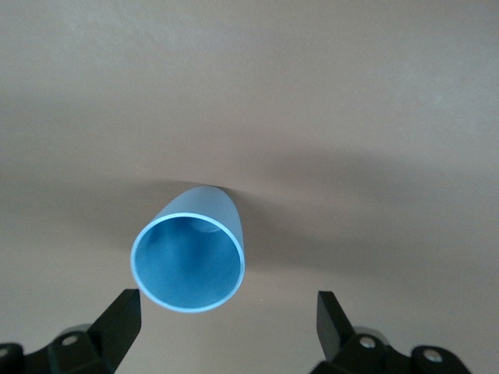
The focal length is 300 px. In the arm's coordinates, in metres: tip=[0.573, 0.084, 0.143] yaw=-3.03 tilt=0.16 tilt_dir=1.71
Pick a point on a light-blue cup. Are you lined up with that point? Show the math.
Light-blue cup: pixel (188, 255)
Where the gripper would land: (238, 208)
Offset right in the image: about -0.046 m
Offset up in the image: about -0.032 m
Image right, in the arm's axes = (cos(yaw), sin(yaw)) = (cos(-3.03), sin(-3.03)) = (-0.994, -0.111)
Image up, in the arm's axes = (-sin(yaw), cos(yaw)) = (0.111, -0.994)
Move = offset right * image right + offset up * image up = -0.046 * (-0.994, -0.111) + (-0.032) * (0.111, -0.994) = (0.042, 0.037) m
Goal = tip + move = (0.573, 0.084) + (0.042, 0.037) = (0.615, 0.121) m
Length of the move = sqrt(0.042^2 + 0.037^2) = 0.056 m
Lined up (within 0.02 m)? 0.056 >= 0.02, so no
